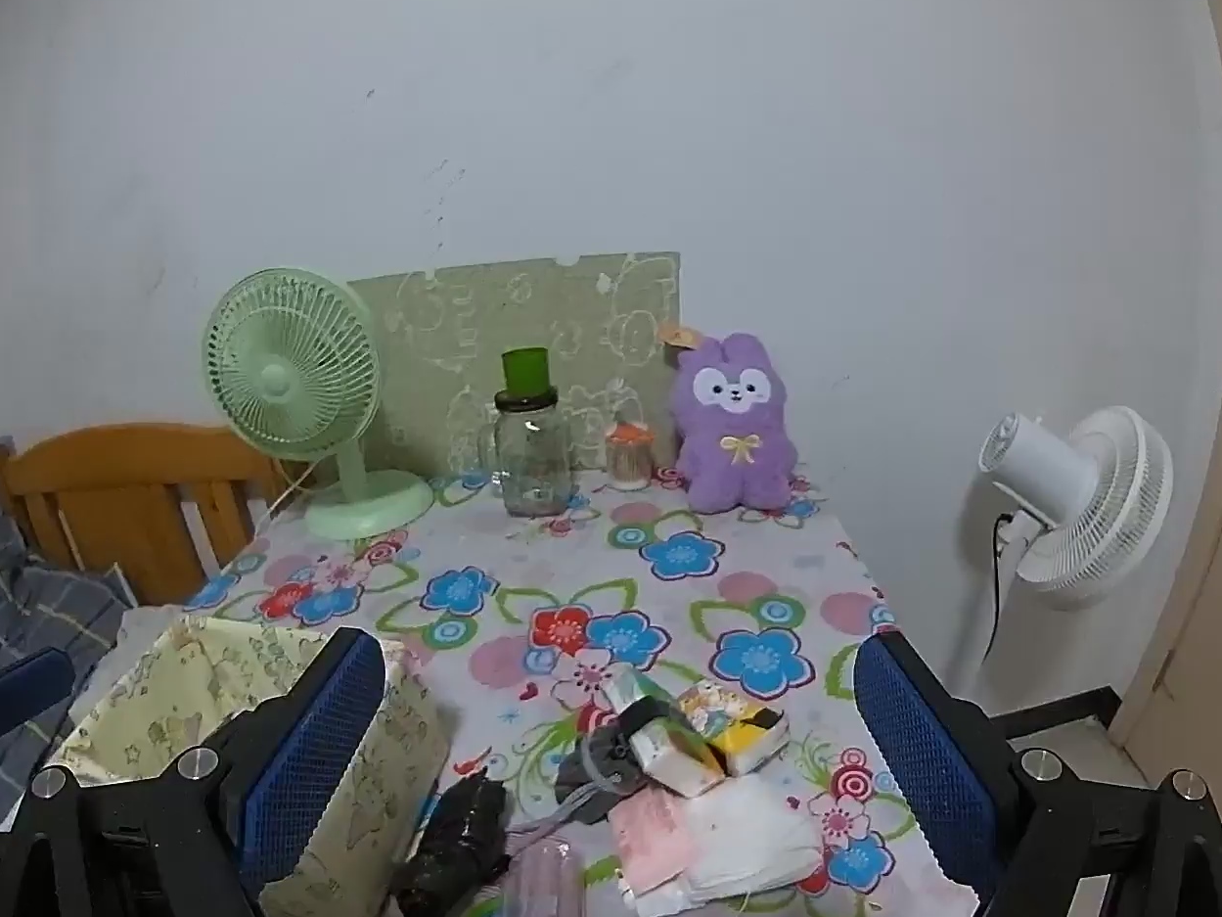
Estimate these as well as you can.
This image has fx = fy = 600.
1. If I'm looking into the lens and want the green desk fan moved next to the purple plush, do I move it to my left or right?
1) left
2) right
1) left
2. Switching this landscape shot to portrait by rotating it 90 degrees to the right, is the green desk fan below or above the purple plush?
1) above
2) below
1) above
